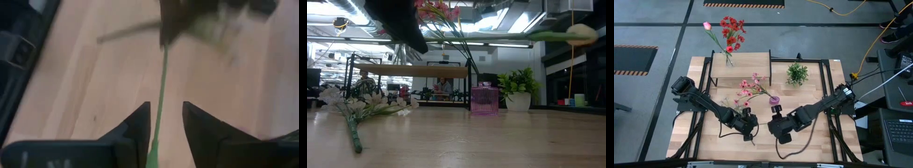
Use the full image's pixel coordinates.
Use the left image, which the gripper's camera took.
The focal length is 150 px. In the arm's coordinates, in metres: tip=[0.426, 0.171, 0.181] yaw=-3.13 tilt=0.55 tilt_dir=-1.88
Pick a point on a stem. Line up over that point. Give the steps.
Stem: pixel (162, 88)
Where the gripper would land: (135, 108)
Offset right in the image ≈ 0.053 m
Offset up in the image ≈ 0.038 m
Image right, in the arm's axes = (cos(yaw), sin(yaw)) = (cos(-3.13), sin(-3.13)) = (-1.000, -0.012)
Image up, in the arm's axes = (-sin(yaw), cos(yaw)) = (0.012, -1.000)
Move = offset right * image right + offset up * image up = 0.053 * (-1.000, -0.012) + 0.038 * (0.012, -1.000) = (-0.053, -0.039) m
Goal = tip + move = (0.426, 0.171) + (-0.053, -0.039) = (0.373, 0.132) m
Length of the move = sqrt((-0.053)^2 + (-0.039)^2) = 0.066 m
Lined up already (within 0.02 m)? 0.066 >= 0.02, so no
